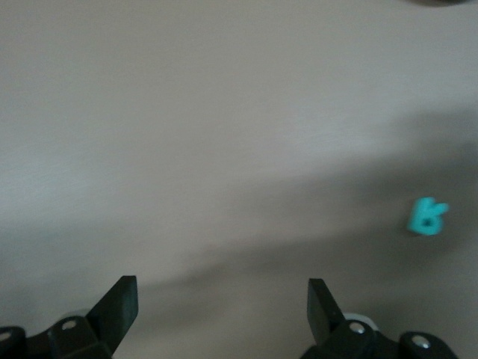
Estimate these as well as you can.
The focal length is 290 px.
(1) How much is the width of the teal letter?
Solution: 3.2 centimeters
